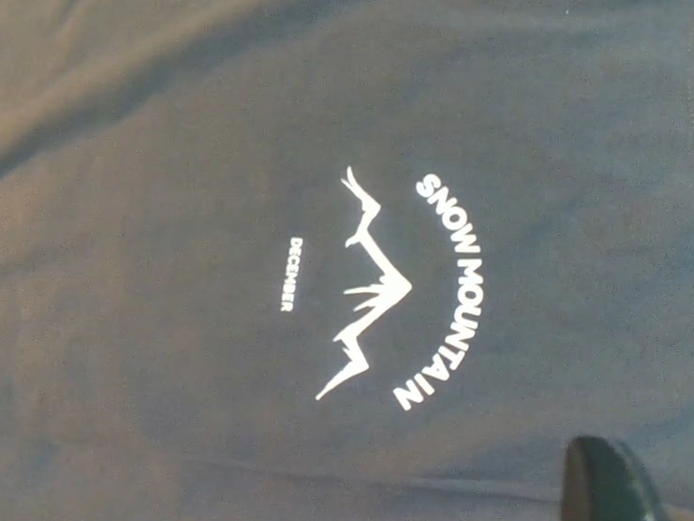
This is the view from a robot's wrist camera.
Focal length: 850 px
Depth estimate for the spot at pixel (x=88, y=37), please. (Unit: mm) Tell me briefly. 355 mm from the camera.
Depth estimate for the spot at pixel (x=551, y=464), please. (Unit: mm) Tell me briefly. 301 mm from the camera.
Depth estimate for the spot at pixel (x=380, y=66), please. (Unit: mm) Tell me briefly. 345 mm from the camera.
Depth estimate for the spot at pixel (x=25, y=272), please. (Unit: mm) Tell me briefly. 331 mm from the camera.
Depth estimate for the spot at pixel (x=150, y=75), please. (Unit: mm) Tell me briefly. 349 mm from the camera.
Depth estimate for the spot at pixel (x=401, y=254), please. (Unit: mm) Tell me briefly. 324 mm from the camera.
Find the depth of the spot at pixel (x=346, y=188). (Unit: mm) Tell me briefly. 333 mm from the camera.
Q: distance between the spot at pixel (x=88, y=37) and the spot at pixel (x=346, y=188) in mm? Tell me briefly. About 124 mm, straight-line.
